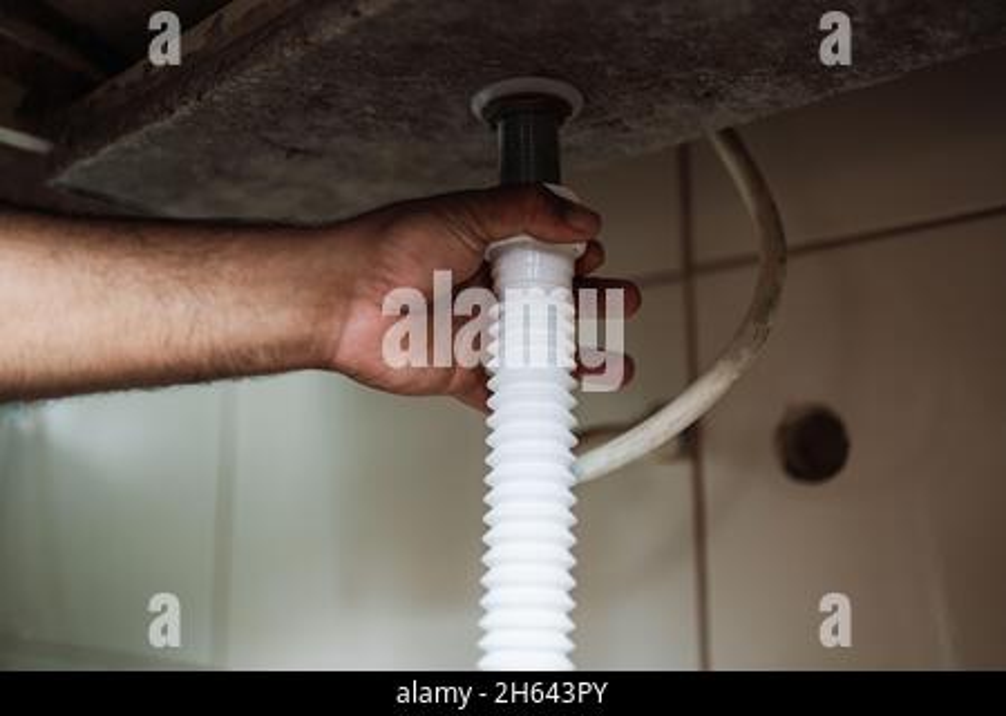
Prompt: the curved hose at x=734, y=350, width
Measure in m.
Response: 0.014

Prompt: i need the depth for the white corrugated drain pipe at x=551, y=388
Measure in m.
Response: 0.910

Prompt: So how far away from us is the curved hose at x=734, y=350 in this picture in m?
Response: 1.020

